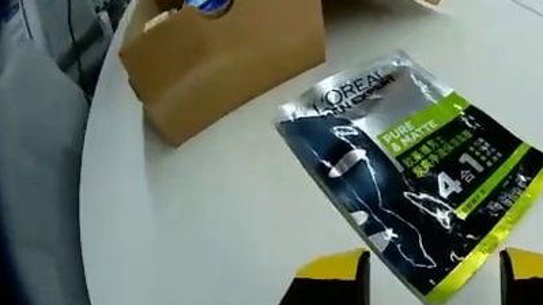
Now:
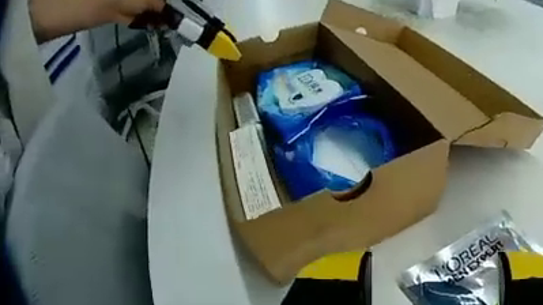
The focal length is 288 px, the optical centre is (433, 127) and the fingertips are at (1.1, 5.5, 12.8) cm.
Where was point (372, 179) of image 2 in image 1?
out of view
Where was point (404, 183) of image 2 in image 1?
[272, 4]
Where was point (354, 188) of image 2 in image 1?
[221, 8]
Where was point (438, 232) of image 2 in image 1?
[323, 74]
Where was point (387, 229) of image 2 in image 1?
[267, 70]
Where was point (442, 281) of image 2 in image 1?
[320, 115]
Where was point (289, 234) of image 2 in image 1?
[163, 62]
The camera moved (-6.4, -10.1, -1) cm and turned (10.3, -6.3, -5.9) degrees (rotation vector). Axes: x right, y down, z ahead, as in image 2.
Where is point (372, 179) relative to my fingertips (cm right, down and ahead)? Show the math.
Match in image 1: out of view, so can't triangulate
Estimated depth ≈ 17.2 cm
Right of the camera ≈ -3.8 cm
Down from the camera ≈ 3.2 cm
Offset = (right, down, depth) - fingertips = (-3.8, 3.2, 17.2) - (1.1, 5.5, 12.8) = (-4.9, -2.3, 4.4) cm
If I closed now, would that point be between the fingertips? no
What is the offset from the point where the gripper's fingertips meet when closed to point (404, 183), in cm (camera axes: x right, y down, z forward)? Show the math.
Match in image 1: (272, 4)
Lens distortion: too large to triangulate
Estimated depth ≈ 19.6 cm
Right of the camera = (x - centre x) * depth / focal length = (404 - 433) * 19.6 / 288 = -2.0 cm
Down from the camera = (y - centre y) * depth / focal length = (183 - 127) * 19.6 / 288 = 3.8 cm
Offset = (right, down, depth) - fingertips = (-2.0, 3.8, 19.6) - (1.1, 5.5, 12.8) = (-3.1, -1.7, 6.8) cm
If I closed now, would that point be between the fingertips? no
